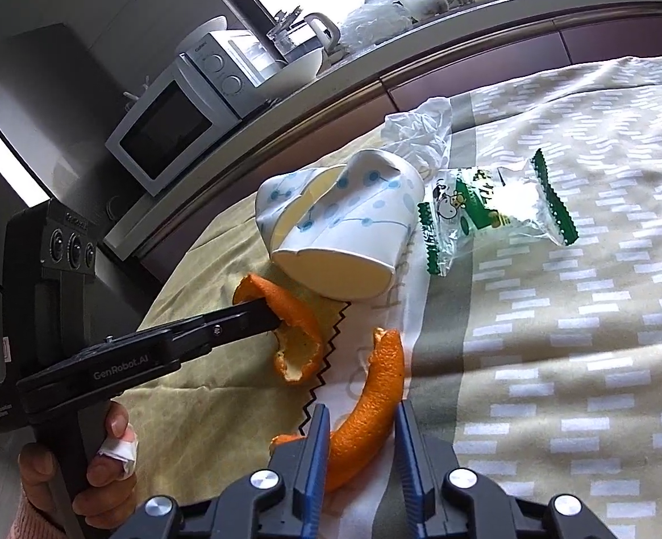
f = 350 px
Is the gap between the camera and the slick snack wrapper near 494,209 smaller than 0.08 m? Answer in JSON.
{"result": false}
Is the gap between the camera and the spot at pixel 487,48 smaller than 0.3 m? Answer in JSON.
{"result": false}
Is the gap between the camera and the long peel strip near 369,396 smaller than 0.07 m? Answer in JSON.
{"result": false}
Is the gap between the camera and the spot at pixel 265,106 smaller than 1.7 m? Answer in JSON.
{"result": true}
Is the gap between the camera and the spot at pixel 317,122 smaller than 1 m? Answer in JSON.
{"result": true}
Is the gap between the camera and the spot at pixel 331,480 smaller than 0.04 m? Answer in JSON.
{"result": false}
